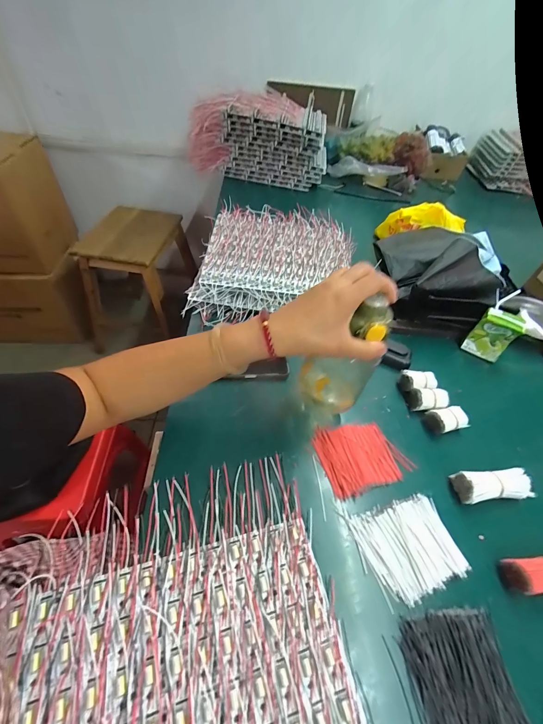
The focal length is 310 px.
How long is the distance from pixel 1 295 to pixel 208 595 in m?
1.328

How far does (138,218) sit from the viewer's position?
1.121m

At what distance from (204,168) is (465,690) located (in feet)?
4.152

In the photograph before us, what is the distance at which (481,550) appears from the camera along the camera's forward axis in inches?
14.50

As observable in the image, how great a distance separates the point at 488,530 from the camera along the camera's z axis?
1.251 feet

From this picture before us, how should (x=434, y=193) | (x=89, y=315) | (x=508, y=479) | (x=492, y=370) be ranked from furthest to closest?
(x=89, y=315)
(x=434, y=193)
(x=492, y=370)
(x=508, y=479)

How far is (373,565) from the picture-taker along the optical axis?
34.5 cm

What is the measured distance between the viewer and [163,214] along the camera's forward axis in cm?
113.0

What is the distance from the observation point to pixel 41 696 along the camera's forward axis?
0.252 metres

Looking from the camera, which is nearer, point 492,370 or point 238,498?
point 238,498

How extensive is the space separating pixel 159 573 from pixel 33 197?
1.294m

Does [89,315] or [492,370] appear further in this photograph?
[89,315]

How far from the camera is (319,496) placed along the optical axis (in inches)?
15.17

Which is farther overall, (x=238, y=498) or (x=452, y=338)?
(x=452, y=338)

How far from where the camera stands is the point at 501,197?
40.89 inches

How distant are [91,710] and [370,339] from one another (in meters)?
0.402

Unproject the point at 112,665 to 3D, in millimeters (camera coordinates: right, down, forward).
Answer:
(-139, 266, 268)

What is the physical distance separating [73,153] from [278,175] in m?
0.788

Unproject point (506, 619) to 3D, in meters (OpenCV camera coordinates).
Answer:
(0.248, 0.273, 0.324)

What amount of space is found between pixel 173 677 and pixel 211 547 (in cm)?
10.1

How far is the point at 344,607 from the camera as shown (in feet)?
1.054

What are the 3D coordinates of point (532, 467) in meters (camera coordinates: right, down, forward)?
(0.376, 0.152, 0.442)

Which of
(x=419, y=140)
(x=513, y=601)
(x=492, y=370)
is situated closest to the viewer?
(x=513, y=601)
